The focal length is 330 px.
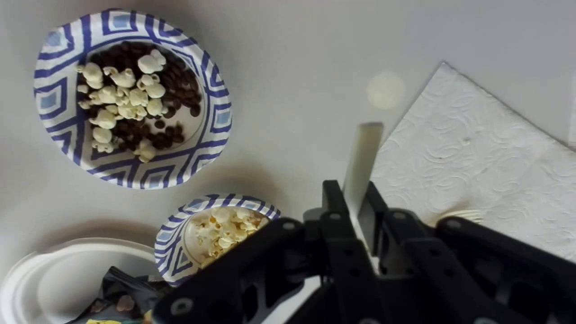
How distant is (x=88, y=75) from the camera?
0.887ft

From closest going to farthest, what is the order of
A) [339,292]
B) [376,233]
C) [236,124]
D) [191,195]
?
[339,292] < [376,233] < [236,124] < [191,195]

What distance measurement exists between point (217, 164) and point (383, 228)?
244 millimetres

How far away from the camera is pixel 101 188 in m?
0.34

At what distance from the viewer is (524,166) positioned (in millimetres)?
380

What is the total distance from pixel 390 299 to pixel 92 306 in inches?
14.63

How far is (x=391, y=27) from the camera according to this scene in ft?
0.97

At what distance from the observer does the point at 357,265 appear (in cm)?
9.2

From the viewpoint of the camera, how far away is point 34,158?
316 mm

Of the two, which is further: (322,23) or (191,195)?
(191,195)

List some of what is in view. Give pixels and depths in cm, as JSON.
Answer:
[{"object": "spoon", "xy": [363, 162], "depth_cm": 15.0}, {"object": "blue-patterned bowl", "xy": [220, 97], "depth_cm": 27.5}]

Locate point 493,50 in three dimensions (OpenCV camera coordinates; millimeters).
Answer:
(194, -109, 317)

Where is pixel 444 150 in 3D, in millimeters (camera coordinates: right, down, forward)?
(170, -16, 365)

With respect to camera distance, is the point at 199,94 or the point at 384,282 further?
the point at 199,94

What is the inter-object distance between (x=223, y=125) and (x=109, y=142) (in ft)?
0.36

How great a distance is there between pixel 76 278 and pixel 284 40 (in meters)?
0.35

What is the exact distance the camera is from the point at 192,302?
0.09 m

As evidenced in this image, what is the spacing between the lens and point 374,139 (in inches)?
5.72
